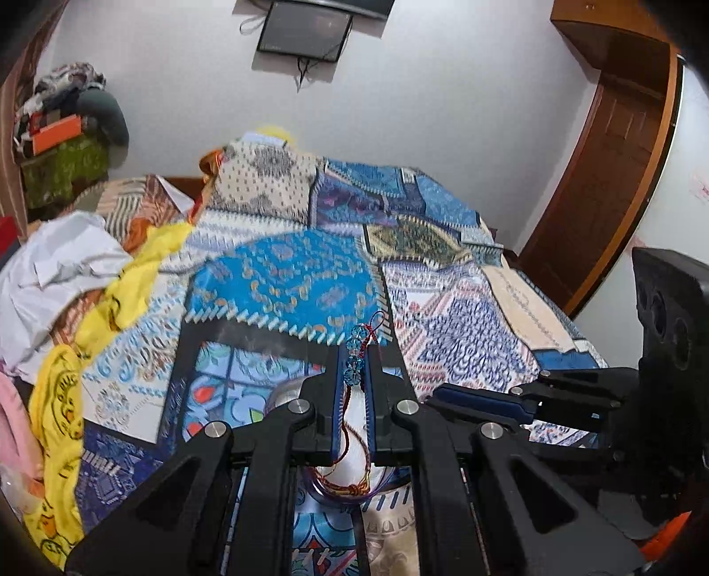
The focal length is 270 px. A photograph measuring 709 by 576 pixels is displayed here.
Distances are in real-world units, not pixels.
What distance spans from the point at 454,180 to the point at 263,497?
1.870m

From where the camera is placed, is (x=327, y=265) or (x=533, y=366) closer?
(x=533, y=366)

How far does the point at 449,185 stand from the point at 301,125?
1.016m

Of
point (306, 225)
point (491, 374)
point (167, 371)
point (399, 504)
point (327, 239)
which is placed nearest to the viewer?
point (399, 504)

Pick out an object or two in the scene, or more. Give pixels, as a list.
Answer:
- wooden door [616,146]

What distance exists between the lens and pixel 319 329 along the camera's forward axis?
271 mm

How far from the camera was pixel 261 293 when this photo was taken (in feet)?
0.871

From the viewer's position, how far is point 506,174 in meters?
1.637

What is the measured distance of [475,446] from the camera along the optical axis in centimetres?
6.2

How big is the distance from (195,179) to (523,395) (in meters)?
0.961

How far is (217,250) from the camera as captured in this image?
42.8 centimetres

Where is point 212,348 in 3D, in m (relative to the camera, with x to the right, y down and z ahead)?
(-0.122, 0.053, 0.205)

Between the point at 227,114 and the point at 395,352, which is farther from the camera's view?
the point at 227,114

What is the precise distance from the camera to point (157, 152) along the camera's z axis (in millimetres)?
1067

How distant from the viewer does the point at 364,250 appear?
1.484ft

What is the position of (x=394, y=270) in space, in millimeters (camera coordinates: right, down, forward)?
(54, -21, 371)

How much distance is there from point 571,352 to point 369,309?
31.6 centimetres

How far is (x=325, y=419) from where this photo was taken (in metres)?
0.074
